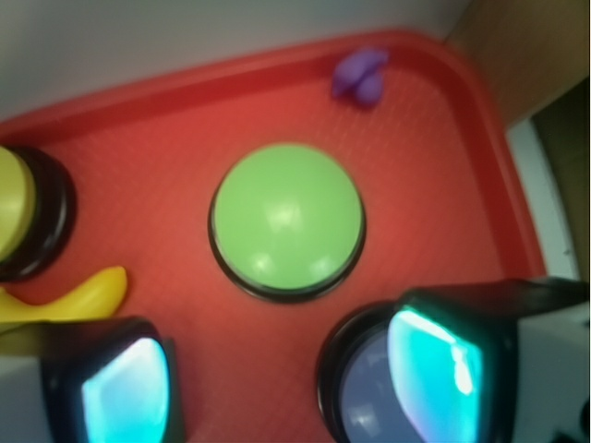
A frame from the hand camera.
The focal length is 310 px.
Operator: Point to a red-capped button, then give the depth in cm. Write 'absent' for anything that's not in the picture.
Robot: absent
Operator: Locate the green button and estimate the distance from the camera (cm). Write 'absent' for anything that's not in the picture.
Robot: <287, 219>, 14.2 cm
Operator: distance pixel <285, 239> and the blue button at <369, 397>
Write 'absent' for anything that's not in the picture.
Robot: 8.1 cm
Operator: What's the depth of pixel <291, 331> in this frame?
Robot: 16.9 cm
Operator: What distance is pixel <78, 128> from the camera at?
Robot: 18.6 cm
